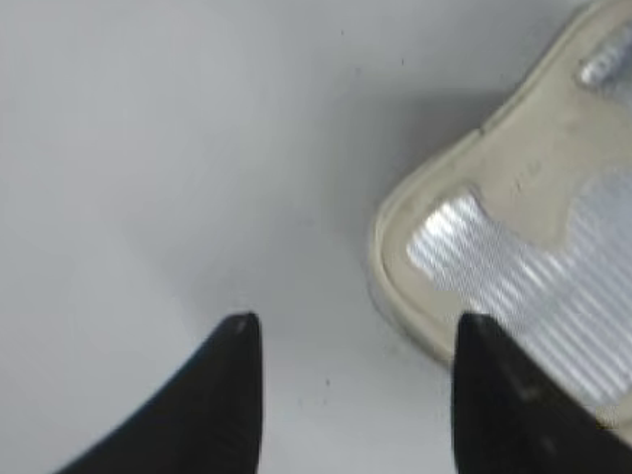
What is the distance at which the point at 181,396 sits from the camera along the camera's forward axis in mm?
92

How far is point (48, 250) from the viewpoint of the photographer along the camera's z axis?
0.473 metres

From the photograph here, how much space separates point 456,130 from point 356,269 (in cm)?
11.0

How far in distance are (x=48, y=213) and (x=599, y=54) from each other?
352 millimetres

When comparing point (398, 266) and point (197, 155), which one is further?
point (197, 155)

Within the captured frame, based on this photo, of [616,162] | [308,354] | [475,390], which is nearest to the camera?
[475,390]

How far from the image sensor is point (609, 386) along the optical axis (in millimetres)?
288

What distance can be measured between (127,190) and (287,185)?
0.105 m

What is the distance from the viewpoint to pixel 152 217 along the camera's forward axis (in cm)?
46.9

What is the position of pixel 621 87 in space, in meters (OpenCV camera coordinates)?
(0.131, -0.064, 0.299)

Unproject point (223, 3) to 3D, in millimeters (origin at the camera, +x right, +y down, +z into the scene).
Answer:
(-64, -161, 482)

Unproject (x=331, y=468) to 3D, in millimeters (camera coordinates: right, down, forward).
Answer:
(10, 137, 438)

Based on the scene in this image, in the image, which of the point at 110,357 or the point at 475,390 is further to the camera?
the point at 110,357

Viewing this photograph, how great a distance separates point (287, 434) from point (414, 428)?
0.076 m

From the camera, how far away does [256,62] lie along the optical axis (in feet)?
1.556

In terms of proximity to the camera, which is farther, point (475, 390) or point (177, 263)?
point (177, 263)

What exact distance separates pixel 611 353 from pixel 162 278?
27.8 centimetres

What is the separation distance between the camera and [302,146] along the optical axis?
0.464 metres

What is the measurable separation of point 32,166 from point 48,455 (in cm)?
18.3

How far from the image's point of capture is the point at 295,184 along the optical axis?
1.514 ft

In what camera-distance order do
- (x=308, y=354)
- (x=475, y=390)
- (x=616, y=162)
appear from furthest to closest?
1. (x=308, y=354)
2. (x=616, y=162)
3. (x=475, y=390)

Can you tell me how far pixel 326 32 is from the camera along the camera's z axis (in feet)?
1.547

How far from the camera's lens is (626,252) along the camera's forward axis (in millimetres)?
293
